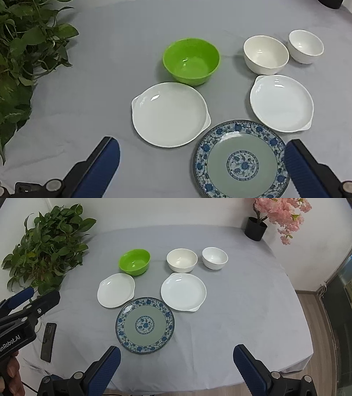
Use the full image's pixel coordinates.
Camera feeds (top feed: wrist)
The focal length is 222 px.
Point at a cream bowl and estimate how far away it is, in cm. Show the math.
Position in the image: (265, 54)
Opposite edges: (243, 55), (289, 55)
Size in pixels = 289 − 243 = 46 px
Real size ≈ 11.1 cm
Depth = focal length × real size / size in pixels = 222 × 11.1 / 46 = 53.6 cm
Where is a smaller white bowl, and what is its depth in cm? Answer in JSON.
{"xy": [306, 47], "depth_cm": 55.4}
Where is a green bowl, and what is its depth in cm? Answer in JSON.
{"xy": [192, 60], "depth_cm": 50.5}
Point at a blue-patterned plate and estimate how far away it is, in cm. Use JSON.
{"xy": [240, 166], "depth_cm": 35.4}
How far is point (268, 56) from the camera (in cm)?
52.8
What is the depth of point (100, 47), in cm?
53.5
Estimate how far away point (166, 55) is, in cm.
46.6
